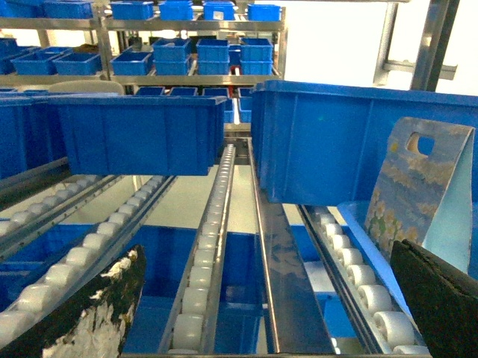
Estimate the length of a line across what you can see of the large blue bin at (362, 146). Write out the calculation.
Actual span: about 15.4 cm
Edges: (358, 199), (367, 88)
Span in pixels = sqrt((367 - 358)^2 + (199 - 88)^2) = 111 px
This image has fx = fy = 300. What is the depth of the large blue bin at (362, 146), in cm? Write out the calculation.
Distance from the camera = focal length * actual span / span in pixels = 300 * 15.4 / 111 = 41.6 cm
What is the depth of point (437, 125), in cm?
26.7
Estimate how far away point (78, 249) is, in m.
0.359
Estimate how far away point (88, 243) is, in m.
0.381
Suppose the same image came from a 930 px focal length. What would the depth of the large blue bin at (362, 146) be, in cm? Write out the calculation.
Distance from the camera = focal length * actual span / span in pixels = 930 * 15.4 / 111 = 129.0 cm
